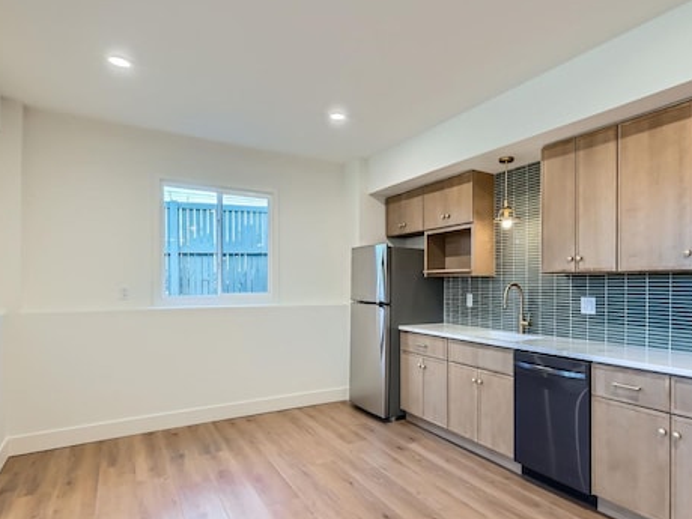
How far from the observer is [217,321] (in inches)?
165

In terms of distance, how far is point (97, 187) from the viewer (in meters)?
3.92

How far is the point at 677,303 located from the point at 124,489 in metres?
3.60

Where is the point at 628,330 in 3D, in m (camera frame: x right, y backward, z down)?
(1.85, -2.67, 0.46)

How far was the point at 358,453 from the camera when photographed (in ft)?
10.7

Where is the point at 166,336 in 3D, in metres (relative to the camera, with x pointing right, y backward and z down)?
(-1.56, -4.00, 0.69)

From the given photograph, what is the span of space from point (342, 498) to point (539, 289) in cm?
208

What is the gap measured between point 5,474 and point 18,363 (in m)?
0.79

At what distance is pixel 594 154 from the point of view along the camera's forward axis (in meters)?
2.58

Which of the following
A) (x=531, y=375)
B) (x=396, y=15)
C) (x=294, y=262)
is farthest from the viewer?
(x=294, y=262)

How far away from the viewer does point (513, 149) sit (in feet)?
9.91

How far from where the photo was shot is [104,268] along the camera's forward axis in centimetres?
390

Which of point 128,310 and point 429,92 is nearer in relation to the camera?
point 429,92

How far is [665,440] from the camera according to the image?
1945 millimetres

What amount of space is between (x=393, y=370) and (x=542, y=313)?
4.81ft

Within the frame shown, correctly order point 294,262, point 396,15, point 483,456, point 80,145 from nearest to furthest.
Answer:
point 396,15 → point 483,456 → point 80,145 → point 294,262

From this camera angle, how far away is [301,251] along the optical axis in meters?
4.74

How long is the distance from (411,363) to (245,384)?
5.38ft

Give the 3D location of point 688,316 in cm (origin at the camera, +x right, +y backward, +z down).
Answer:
(200, -235, 33)

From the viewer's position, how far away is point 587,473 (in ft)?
7.51

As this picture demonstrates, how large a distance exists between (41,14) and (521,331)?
11.6ft

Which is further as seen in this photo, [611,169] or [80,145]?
[80,145]
